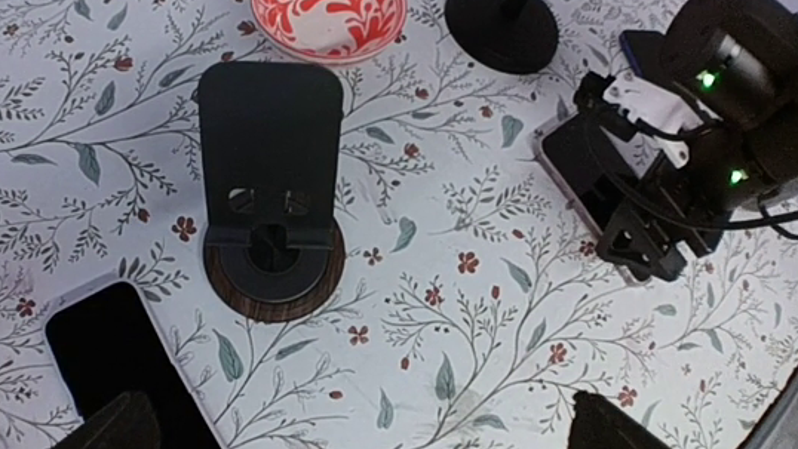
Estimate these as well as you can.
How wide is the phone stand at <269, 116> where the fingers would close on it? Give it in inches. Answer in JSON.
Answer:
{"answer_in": 2.6}
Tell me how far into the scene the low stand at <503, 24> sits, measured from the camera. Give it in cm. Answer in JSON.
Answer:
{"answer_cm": 43.2}
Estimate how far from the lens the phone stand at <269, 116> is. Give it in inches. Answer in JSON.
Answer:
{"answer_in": 9.2}
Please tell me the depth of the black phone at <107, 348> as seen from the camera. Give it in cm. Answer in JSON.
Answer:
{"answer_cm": 27.4}
